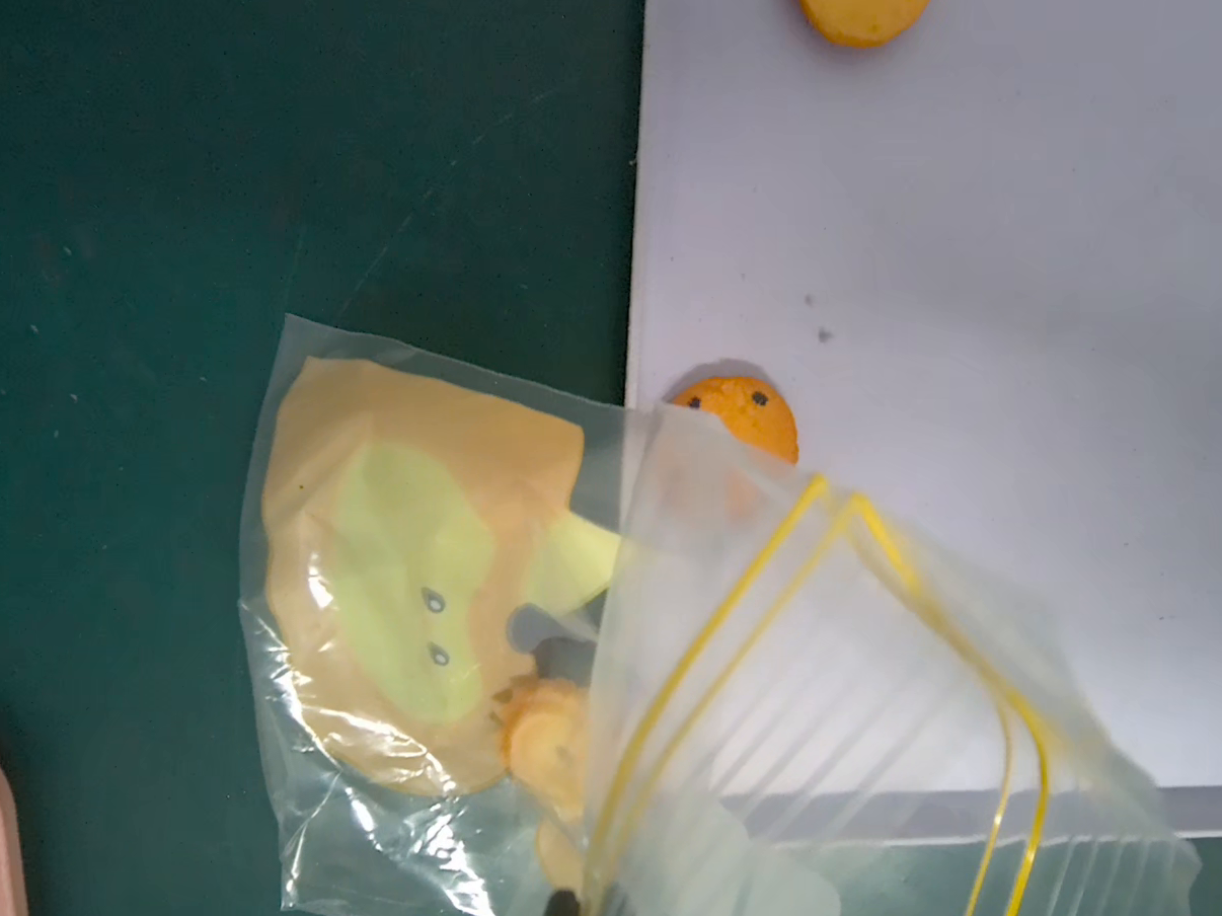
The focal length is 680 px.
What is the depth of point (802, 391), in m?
0.20
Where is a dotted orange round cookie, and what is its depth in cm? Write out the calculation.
Position in the image: (738, 398)
Edge pixels: (697, 383), (797, 432)
Apparent size = sqrt((797 - 697)^2 + (432 - 383)^2) = 111 px
Actual size ≈ 3.2 cm
Distance from the camera = focal length * actual size / apparent size = 680 * 3.2 / 111 = 19.6 cm
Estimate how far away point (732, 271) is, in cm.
19.0
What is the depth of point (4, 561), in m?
0.19
